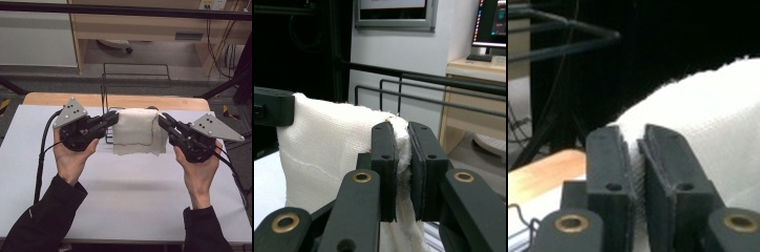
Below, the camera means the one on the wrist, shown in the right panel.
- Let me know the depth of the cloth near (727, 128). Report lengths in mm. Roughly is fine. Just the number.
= 155
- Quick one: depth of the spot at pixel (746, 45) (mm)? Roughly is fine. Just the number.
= 1254
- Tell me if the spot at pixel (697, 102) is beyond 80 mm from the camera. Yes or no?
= yes
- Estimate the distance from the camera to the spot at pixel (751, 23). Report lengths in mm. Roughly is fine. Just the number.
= 1224
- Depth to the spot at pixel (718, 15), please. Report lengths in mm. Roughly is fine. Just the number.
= 1283
